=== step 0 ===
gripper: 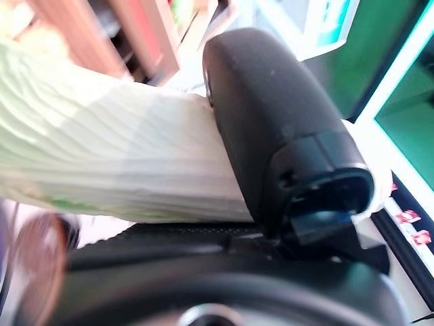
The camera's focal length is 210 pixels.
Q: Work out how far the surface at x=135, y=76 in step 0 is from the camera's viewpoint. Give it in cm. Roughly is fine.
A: 62 centimetres.
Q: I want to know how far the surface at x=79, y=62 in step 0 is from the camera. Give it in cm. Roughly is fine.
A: 55 centimetres.
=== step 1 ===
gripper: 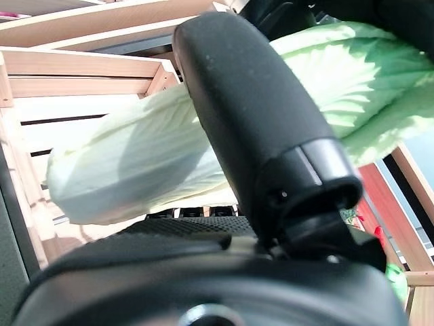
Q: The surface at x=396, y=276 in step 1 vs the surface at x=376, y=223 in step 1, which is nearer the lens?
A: The surface at x=396, y=276 in step 1.
